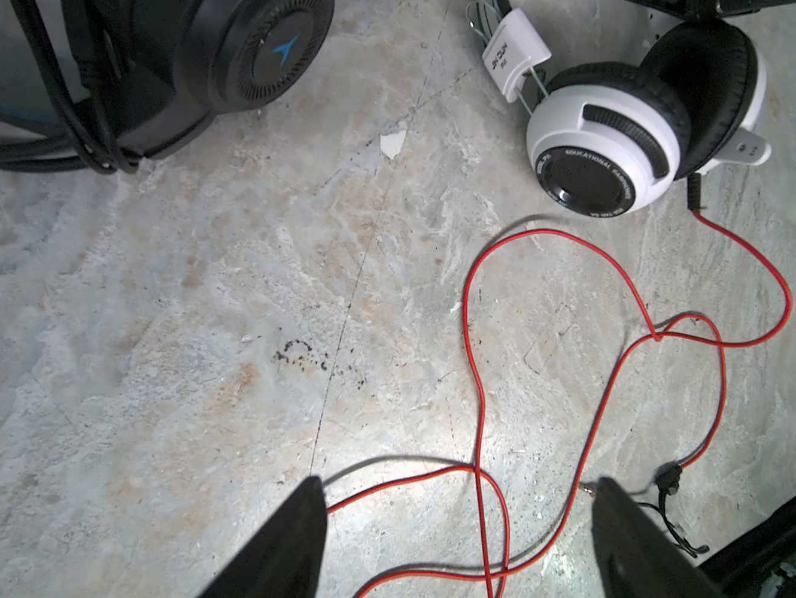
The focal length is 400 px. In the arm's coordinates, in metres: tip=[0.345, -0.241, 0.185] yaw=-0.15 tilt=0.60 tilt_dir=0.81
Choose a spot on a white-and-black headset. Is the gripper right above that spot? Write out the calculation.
White-and-black headset: at (628, 127)
Spot straight below the gripper: (352, 355)
Gap right in the image ≈ 0.139 m
Gap up in the image ≈ 0.124 m
Image right, in the arm's axes = (cos(yaw), sin(yaw)) = (cos(-0.15), sin(-0.15)) = (0.989, -0.149)
Image up, in the arm's axes = (-sin(yaw), cos(yaw)) = (0.149, 0.989)
Move = gap right × image right + gap up × image up = 0.139 × (0.989, -0.149) + 0.124 × (0.149, 0.989) = (0.156, 0.102) m
Goal = tip + move = (0.345, -0.241) + (0.156, 0.102) = (0.501, -0.139) m
Length of the move = √(0.156² + 0.102²) = 0.186 m
Lined up (within 0.02 m)? 0.186 ≥ 0.02, so no
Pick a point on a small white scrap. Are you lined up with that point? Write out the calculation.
Small white scrap: at (392, 140)
Spot straight below the gripper: (352, 355)
Gap right in the image ≈ 0.026 m
Gap up in the image ≈ 0.131 m
Image right, in the arm's axes = (cos(yaw), sin(yaw)) = (cos(-0.15), sin(-0.15)) = (0.989, -0.149)
Image up, in the arm's axes = (-sin(yaw), cos(yaw)) = (0.149, 0.989)
Move = gap right × image right + gap up × image up = 0.026 × (0.989, -0.149) + 0.131 × (0.149, 0.989) = (0.045, 0.126) m
Goal = tip + move = (0.345, -0.241) + (0.045, 0.126) = (0.390, -0.115) m
Length of the move = √(0.045² + 0.126²) = 0.134 m
Lined up (within 0.02 m)? 0.134 ≥ 0.02, so no
